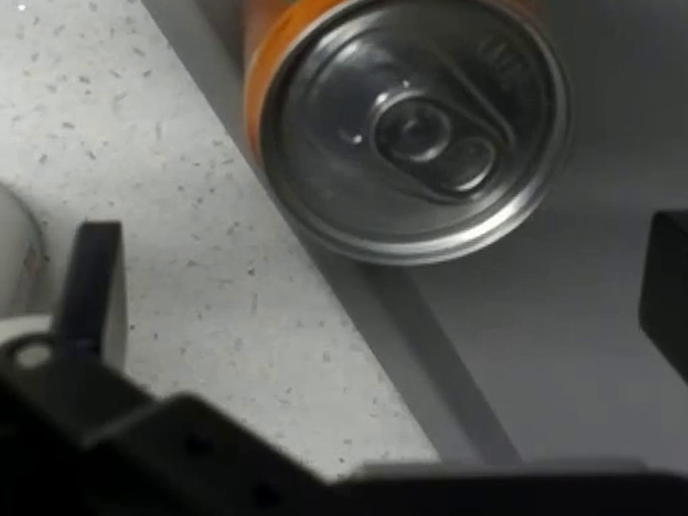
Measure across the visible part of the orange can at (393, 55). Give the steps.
True span ≈ 5.2 cm
Edges: (244, 57), (555, 54)
Apparent span = √((555 - 244)² + (57 - 54)²) = 311 px
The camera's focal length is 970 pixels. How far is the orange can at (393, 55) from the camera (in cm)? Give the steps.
Depth = focal length · true span / apparent span = 970 · 5.2 / 311 = 16.2 cm
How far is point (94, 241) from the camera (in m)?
0.148
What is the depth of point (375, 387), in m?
0.329
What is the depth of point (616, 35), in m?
0.266
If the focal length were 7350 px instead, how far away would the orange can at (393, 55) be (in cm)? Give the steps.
Depth = focal length · true span / apparent span = 7350 · 5.2 / 311 = 122.9 cm
